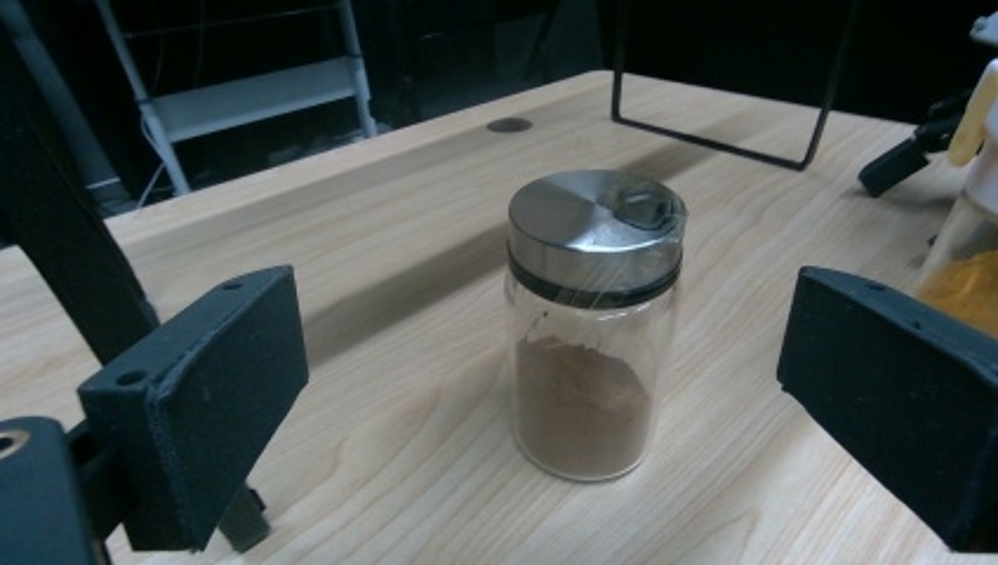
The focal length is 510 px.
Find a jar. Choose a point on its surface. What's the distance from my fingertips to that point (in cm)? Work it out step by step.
Where the fingertips would meet: pixel (542, 316), depth ≈ 11.4 cm
Jar: pixel (559, 304), depth ≈ 19.8 cm
Ahead = object depth - fingertip depth = 19.8 - 11.4 = 8.4 cm
Right of the fingertips ≈ 1.3 cm
Down from the fingertips ≈ 0.1 cm
Distance = √(ahead² + right² + down²) = √(8.4² + 1.3² + 0.1²) = 8.5 cm
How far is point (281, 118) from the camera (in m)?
2.18
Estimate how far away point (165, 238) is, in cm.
49.6
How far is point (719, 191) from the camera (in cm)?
49.2
